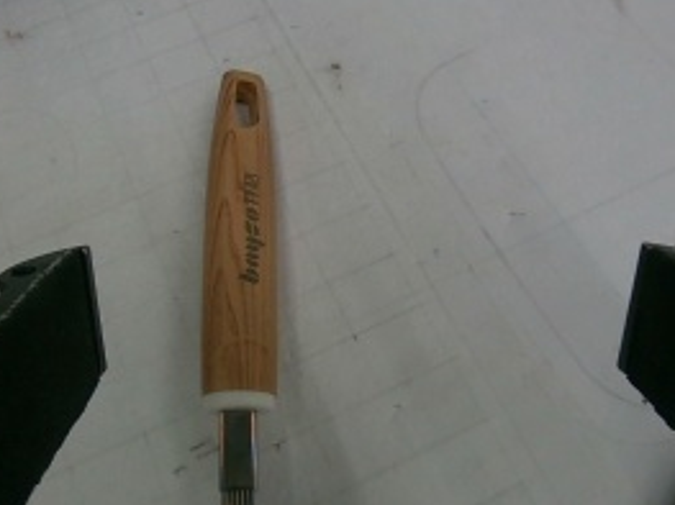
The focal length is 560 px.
### Would a ruler show the wooden handle as wider than 5 centimeters? Answer yes or no.
No

### How far away from the viewer does the wooden handle sit?
17.4 centimeters

